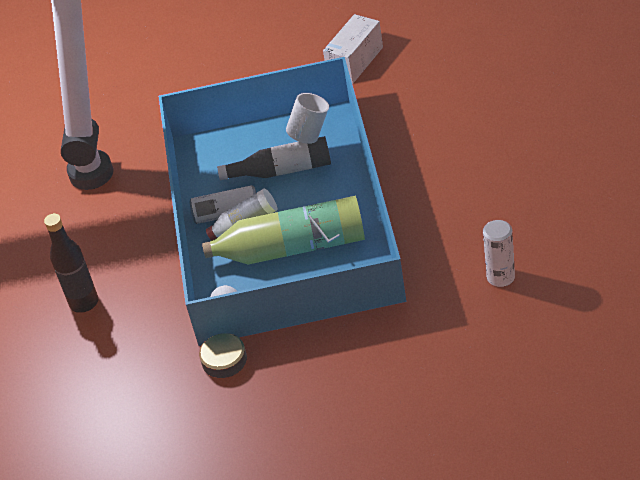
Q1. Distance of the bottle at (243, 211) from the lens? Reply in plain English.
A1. That's 2.90 m.

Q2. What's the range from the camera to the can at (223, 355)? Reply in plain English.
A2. I'd estimate 2.70 m.

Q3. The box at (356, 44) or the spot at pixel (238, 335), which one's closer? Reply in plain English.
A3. the spot at pixel (238, 335)

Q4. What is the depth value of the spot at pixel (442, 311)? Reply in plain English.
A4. Around 2.75 m.

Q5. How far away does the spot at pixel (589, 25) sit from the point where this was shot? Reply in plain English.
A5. That's 3.26 m.

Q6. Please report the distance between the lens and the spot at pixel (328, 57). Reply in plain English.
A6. Its depth is about 3.21 m.

